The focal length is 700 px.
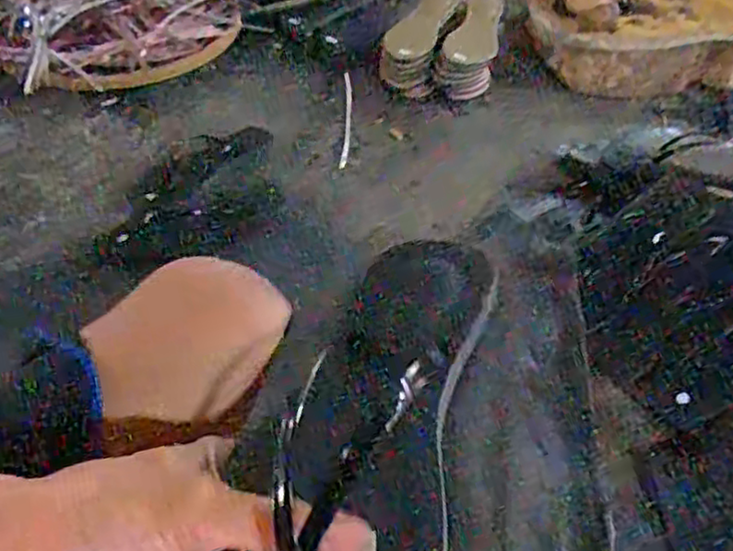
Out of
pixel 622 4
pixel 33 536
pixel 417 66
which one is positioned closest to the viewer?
pixel 33 536

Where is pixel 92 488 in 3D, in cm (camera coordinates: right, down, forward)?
(-10.2, 7.9, 26.3)

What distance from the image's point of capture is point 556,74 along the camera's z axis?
133.7 centimetres

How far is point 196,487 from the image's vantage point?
10.54 inches

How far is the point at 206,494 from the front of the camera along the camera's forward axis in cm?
26.8

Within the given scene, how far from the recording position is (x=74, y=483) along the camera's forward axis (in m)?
0.26

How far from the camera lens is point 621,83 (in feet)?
4.38

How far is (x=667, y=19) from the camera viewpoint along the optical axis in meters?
1.40

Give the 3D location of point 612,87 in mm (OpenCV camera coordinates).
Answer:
(472, -361, 1341)

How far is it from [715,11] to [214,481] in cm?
147.0

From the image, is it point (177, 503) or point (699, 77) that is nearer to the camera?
point (177, 503)

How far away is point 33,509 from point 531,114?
1.26 metres

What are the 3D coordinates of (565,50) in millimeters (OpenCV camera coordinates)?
(377, -426, 1320)

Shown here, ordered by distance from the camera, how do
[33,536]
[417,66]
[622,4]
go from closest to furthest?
[33,536]
[417,66]
[622,4]

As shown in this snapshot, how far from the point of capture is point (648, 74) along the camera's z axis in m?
1.33

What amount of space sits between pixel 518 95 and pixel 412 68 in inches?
9.07

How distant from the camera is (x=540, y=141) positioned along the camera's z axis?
1387 mm

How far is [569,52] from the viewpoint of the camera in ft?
4.33

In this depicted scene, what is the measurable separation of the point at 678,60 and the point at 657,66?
4.3 cm

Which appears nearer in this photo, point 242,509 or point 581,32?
point 242,509

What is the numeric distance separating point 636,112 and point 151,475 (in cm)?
130.7

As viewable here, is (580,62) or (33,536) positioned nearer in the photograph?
(33,536)

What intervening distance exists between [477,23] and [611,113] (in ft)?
1.10
